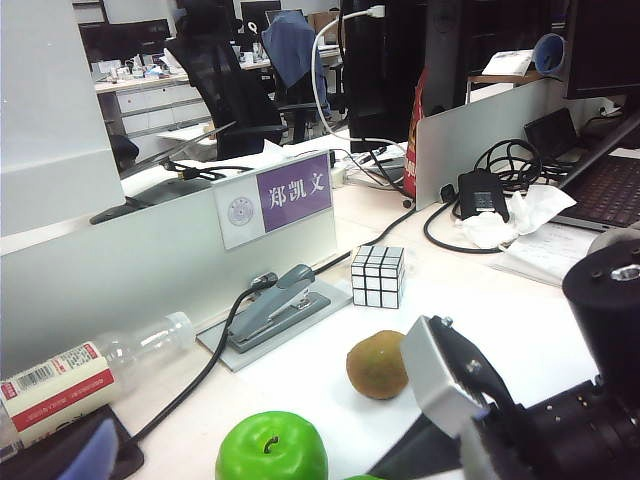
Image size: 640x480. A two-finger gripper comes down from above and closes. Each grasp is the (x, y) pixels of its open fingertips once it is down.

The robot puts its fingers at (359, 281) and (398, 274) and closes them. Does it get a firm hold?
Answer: No

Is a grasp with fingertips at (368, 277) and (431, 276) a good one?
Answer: No

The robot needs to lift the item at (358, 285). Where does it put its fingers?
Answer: [[349, 275], [410, 279]]

